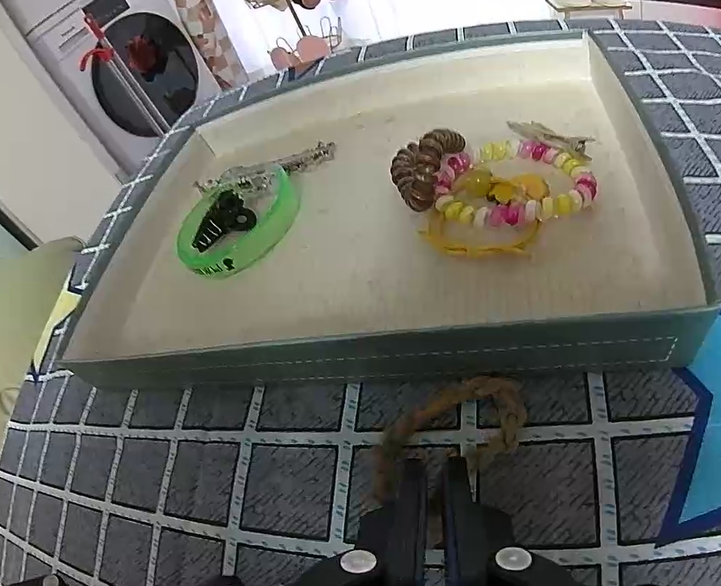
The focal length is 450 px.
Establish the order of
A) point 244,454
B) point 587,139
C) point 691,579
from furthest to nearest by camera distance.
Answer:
point 587,139 → point 244,454 → point 691,579

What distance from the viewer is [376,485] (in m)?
0.14

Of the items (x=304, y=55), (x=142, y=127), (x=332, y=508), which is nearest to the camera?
(x=332, y=508)

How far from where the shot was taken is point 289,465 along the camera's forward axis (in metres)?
0.15

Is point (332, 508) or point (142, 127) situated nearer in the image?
point (332, 508)

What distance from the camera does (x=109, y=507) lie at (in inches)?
6.89

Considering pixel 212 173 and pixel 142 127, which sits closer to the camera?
pixel 212 173

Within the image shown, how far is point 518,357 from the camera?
0.423 ft

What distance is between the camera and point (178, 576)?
0.14 meters

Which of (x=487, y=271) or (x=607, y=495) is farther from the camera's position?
(x=487, y=271)

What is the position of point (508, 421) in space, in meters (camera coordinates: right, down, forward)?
(0.046, 0.040, 0.132)

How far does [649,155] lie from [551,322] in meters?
0.10

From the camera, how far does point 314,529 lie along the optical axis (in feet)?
0.44

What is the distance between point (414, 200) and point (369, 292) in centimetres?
4.7

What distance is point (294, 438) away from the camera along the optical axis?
15.9 centimetres

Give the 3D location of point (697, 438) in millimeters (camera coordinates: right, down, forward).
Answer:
(102, 42, 104)

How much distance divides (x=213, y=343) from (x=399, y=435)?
0.10 meters

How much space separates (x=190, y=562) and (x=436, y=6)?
1862 millimetres

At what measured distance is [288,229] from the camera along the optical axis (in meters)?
0.23

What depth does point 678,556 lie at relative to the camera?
0.09 m

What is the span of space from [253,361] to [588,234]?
5.41 inches

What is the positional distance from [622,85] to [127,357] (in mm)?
254

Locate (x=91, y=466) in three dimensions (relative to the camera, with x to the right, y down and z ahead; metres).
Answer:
(-0.147, 0.084, 0.196)
